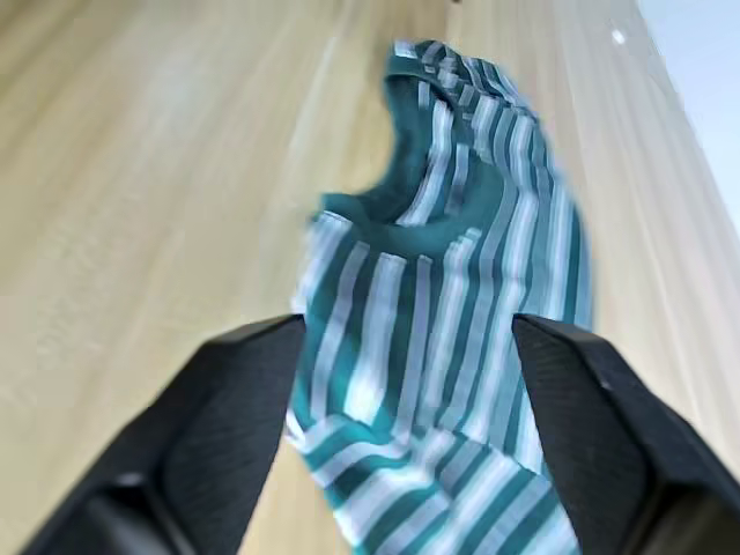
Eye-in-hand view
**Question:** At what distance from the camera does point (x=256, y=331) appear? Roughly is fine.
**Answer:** Looks like 8 cm.

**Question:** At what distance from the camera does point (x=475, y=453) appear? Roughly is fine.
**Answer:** Looks like 20 cm.

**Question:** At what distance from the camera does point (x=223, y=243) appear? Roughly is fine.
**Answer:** Looks like 18 cm.

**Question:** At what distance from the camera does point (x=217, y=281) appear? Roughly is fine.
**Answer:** Looks like 17 cm.

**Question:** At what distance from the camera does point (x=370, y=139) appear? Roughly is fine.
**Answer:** Looks like 25 cm.

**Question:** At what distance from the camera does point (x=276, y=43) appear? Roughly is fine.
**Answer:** Looks like 24 cm.

